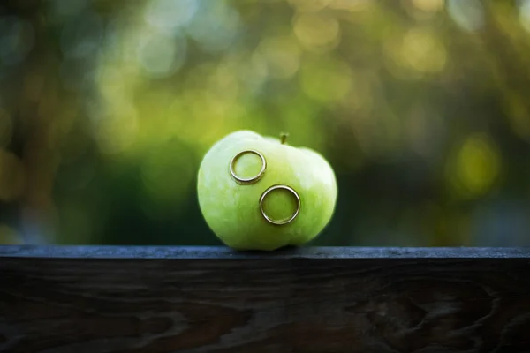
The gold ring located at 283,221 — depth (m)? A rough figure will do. Roughly 0.38 m from the viewpoint.
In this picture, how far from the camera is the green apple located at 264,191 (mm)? Roughly 376 mm from the viewpoint.
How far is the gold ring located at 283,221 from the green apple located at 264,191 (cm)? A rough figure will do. Straight line: 2 cm.
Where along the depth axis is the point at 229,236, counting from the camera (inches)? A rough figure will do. 15 in, roughly.
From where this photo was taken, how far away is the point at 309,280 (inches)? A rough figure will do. Close to 15 in.
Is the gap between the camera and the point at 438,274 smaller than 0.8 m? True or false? true
